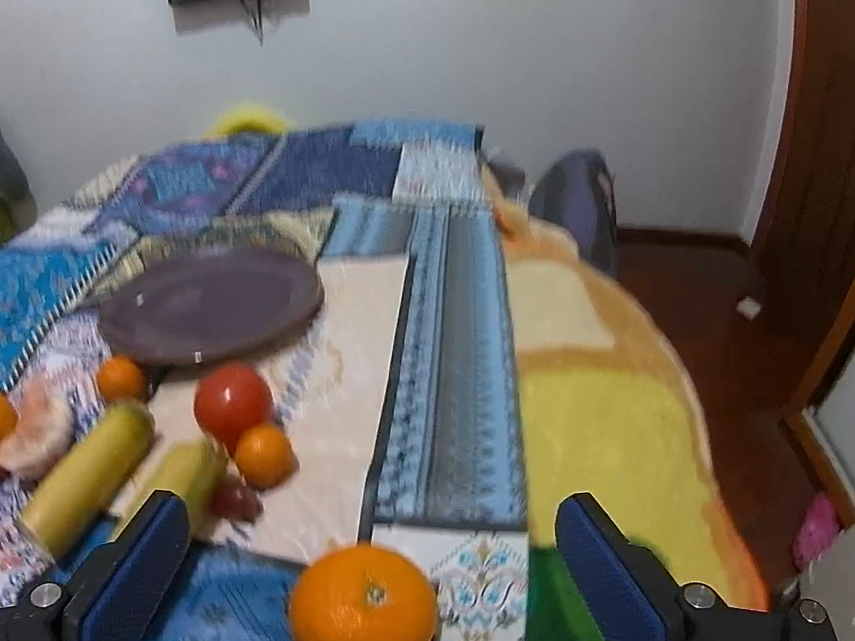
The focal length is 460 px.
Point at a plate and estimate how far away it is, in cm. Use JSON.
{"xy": [202, 305], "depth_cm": 39.0}
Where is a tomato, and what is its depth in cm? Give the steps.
Pixel: (231, 402)
Edge pixels: (201, 429), (260, 377)
Span in the image = √((260 − 201)² + (429 − 377)²) = 79 px
Physical span ≈ 4.7 cm
Distance = focal length × physical span / span in the image = 460 × 4.7 / 79 = 27.4 cm
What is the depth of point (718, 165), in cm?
135.7
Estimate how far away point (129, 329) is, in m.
0.344
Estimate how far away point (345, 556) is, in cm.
18.4
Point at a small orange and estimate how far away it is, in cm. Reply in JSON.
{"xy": [364, 605], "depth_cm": 16.5}
